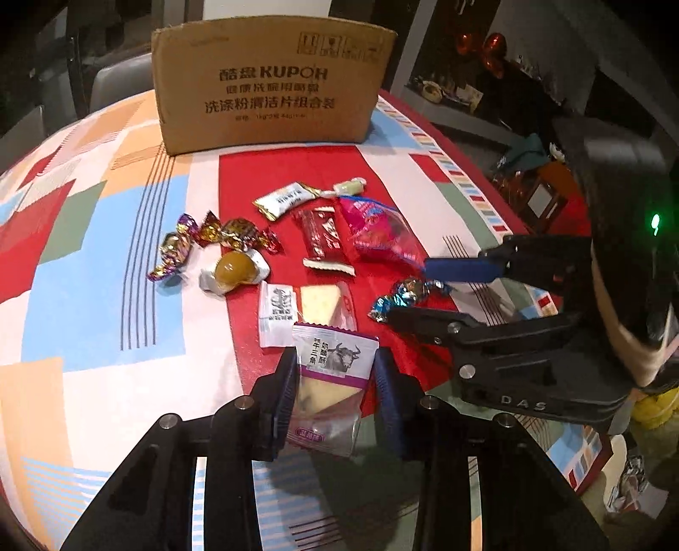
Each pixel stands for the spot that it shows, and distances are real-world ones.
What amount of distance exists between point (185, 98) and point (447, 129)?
259.5cm

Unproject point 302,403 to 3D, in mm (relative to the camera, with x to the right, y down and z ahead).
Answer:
(-15, 52, 110)

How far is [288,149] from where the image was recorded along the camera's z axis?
0.826 feet

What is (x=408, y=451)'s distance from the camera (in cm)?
6.4

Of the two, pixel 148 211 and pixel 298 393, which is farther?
pixel 148 211

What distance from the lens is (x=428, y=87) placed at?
5.184 ft

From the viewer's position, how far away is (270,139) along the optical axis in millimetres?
247

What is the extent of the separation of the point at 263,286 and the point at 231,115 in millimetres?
189

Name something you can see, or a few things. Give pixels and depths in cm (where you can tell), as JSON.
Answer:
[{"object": "cheese packet", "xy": [329, 382], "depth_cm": 11.2}, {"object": "bench", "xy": [106, 382]}, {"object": "cardboard box", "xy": [272, 85], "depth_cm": 18.8}]

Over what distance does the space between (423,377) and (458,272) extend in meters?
0.072

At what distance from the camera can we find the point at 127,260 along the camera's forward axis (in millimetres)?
153

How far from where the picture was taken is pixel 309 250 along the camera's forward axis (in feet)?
0.567

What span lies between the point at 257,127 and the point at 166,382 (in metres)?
0.248

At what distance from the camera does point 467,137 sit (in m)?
2.142

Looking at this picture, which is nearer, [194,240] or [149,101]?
[194,240]

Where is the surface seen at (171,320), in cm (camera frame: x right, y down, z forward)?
(-10.4, 2.0, 14.0)

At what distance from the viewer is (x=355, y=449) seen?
0.125m
